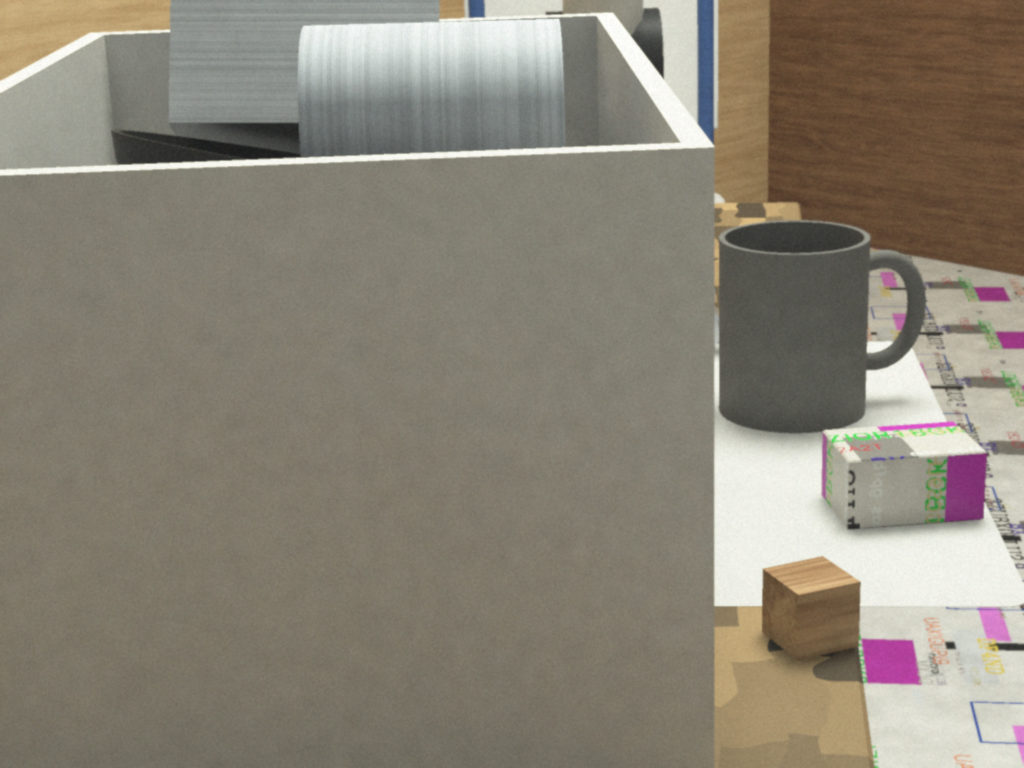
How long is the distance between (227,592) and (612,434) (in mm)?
130

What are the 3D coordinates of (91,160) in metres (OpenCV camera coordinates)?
(-0.198, -0.105, 0.812)

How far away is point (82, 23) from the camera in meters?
3.26

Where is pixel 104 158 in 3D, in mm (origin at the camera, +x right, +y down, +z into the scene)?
(-198, -110, 840)

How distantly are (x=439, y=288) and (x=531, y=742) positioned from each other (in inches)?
6.06

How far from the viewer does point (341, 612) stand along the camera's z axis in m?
0.54

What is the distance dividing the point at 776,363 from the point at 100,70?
372 millimetres

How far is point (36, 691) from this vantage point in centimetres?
54.8

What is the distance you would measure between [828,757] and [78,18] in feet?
9.60

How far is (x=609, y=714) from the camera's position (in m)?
0.56

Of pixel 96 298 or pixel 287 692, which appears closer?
pixel 96 298

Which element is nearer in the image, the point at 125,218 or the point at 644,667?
the point at 125,218

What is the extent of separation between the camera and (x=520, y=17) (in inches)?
33.69

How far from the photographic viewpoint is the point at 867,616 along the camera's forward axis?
95.13 inches

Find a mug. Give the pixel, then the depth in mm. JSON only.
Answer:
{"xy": [803, 324], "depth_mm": 893}

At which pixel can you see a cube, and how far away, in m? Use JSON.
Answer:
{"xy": [811, 607], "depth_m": 0.663}

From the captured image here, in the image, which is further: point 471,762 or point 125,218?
point 471,762

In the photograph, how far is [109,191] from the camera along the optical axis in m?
0.50

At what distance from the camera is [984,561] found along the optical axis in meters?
0.75
